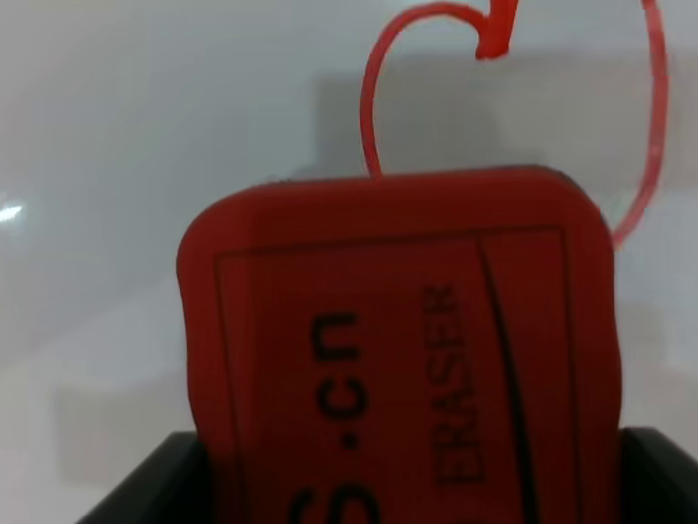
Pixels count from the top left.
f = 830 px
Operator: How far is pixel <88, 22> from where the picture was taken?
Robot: Around 17.9 cm
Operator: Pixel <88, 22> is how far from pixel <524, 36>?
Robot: Around 9.2 cm
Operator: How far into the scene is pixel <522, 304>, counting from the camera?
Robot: Around 9.8 cm
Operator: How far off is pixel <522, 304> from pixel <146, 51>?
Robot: Around 11.5 cm
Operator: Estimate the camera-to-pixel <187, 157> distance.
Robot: Around 18.5 cm
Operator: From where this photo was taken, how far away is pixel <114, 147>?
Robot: Around 18.5 cm
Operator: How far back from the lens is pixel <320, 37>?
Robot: Around 17.6 cm
